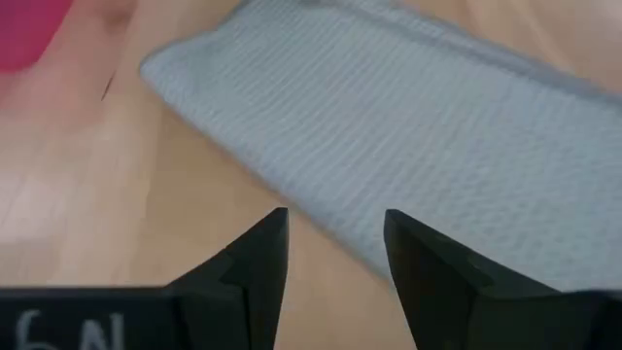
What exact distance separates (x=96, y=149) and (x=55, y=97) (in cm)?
8.0

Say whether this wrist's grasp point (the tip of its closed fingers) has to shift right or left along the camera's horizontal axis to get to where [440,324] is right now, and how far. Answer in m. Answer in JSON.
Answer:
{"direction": "right", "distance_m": 0.020}

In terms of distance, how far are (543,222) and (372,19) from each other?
18.7cm

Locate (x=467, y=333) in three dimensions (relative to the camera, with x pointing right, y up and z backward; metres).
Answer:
(0.032, -0.032, -0.064)

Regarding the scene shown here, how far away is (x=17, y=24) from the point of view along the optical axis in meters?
0.255

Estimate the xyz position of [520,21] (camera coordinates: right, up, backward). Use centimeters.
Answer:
(15.2, 11.2, -22.7)

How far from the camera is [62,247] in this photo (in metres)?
0.185

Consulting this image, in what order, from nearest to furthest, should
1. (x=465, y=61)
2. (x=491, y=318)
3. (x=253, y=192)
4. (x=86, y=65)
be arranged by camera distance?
(x=491, y=318)
(x=253, y=192)
(x=465, y=61)
(x=86, y=65)

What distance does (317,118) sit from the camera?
8.19 inches

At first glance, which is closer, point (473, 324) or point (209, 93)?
point (473, 324)

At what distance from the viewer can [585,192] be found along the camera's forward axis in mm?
161

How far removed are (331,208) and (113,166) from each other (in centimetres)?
15.0

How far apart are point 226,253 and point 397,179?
12.7 centimetres

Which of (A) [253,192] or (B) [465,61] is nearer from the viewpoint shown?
(A) [253,192]

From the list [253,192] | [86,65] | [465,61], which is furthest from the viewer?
[86,65]

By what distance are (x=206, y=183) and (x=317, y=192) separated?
6.9 centimetres

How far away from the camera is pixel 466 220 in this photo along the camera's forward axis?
0.162 m

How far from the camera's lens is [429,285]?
79 millimetres

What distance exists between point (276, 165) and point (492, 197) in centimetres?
12.1

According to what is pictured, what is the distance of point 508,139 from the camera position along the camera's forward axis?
0.182 m

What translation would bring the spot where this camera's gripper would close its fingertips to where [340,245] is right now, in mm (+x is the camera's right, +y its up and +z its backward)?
(5, -17, -55)

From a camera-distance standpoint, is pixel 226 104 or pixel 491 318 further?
pixel 226 104

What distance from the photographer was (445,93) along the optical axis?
0.204 meters

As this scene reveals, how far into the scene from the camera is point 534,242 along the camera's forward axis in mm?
152

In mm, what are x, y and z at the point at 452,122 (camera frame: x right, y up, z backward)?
(86, 33, -193)

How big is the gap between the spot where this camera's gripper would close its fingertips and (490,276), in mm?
53

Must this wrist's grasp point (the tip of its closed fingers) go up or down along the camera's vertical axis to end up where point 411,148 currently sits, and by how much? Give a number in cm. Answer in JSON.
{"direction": "up", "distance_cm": 3.5}
